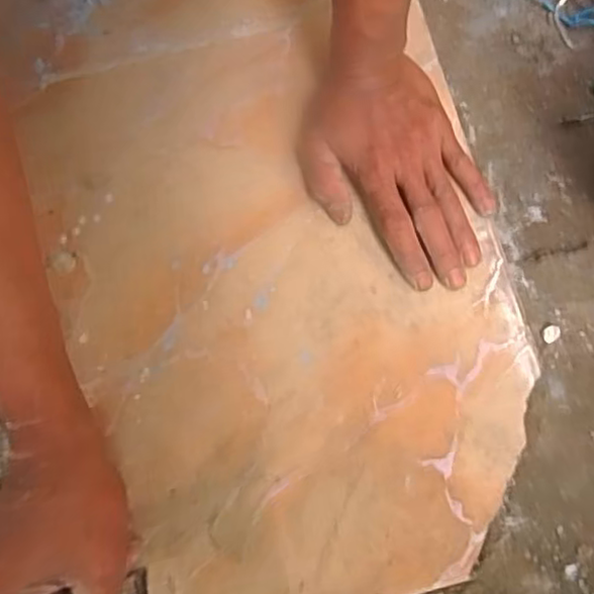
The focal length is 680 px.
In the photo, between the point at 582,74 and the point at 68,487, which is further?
the point at 582,74

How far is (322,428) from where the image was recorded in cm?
44.6

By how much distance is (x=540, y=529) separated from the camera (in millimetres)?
416

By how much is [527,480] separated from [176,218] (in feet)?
0.94

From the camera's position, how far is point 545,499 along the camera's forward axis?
420 millimetres

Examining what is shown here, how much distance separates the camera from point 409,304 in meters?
0.45

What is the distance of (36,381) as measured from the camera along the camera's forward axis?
1.256ft

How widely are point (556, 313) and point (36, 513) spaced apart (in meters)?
0.32

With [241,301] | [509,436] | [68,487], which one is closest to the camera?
[68,487]

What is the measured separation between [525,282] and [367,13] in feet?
0.67

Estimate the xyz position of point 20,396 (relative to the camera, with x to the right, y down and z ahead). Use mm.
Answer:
(-138, 46, 379)

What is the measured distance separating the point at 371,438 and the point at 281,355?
77 millimetres

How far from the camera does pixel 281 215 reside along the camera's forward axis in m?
0.48

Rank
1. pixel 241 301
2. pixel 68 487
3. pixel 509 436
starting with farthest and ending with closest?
pixel 241 301 → pixel 509 436 → pixel 68 487

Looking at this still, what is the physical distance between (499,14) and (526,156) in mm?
129

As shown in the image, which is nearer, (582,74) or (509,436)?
(509,436)

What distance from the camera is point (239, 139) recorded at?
502mm

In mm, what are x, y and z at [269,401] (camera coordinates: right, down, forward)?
(-15, 62, 455)

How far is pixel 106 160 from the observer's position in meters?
0.51

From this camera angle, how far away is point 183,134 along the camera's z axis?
509 millimetres

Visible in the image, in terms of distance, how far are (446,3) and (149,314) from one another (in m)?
0.33

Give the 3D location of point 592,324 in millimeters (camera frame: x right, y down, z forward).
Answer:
(193, 17, 435)

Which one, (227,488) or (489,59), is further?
(489,59)
